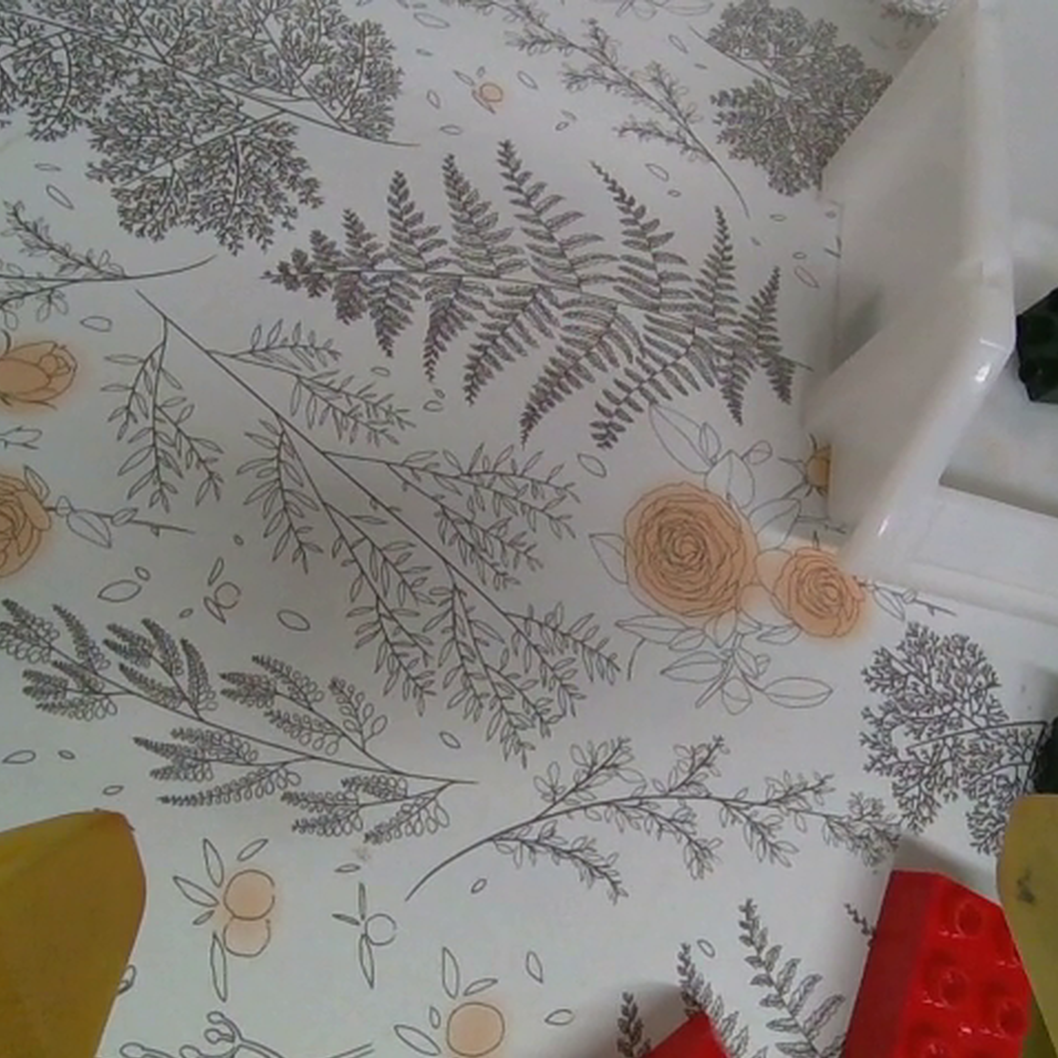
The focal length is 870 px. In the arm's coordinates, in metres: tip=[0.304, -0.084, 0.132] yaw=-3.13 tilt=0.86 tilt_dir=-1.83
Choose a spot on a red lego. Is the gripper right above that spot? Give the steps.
Red lego: pixel (946, 990)
Going straight down, the gripper lands at: (420, 858)
Error right in the image: about 0.122 m
Error up in the image: about -0.031 m
Image right, in the arm's axes = (cos(yaw), sin(yaw)) = (cos(-3.13), sin(-3.13)) = (-1.000, -0.012)
Image up, in the arm's axes = (-sin(yaw), cos(yaw)) = (0.012, -1.000)
Move = error right * image right + error up * image up = 0.122 * (-1.000, -0.012) + (-0.031) * (0.012, -1.000) = (-0.122, 0.030) m
Goal = tip + move = (0.304, -0.084) + (-0.122, 0.030) = (0.182, -0.054) m
Distance to move = sqrt((-0.122)^2 + 0.030^2) = 0.126 m
Lined up (within 0.02 m)? 0.126 >= 0.02, so no
